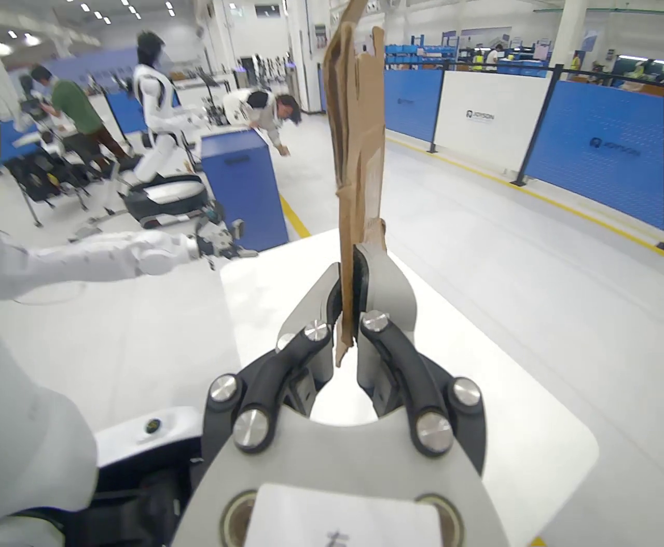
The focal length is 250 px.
depth at point column 244, row 192 (meters): 1.62
est. distance point column 454, row 396 to point column 520, row 72 (meters): 3.88
point column 547, row 418 depth from viewpoint (meters): 0.50
point column 547, row 418 distance from point column 586, row 451 (meters): 0.08
viewer distance to point column 586, row 451 (meters): 0.45
lens-to-point column 195, row 59 distance (meters): 5.21
closest to lens, point column 520, row 72 or point column 454, row 396: point column 454, row 396
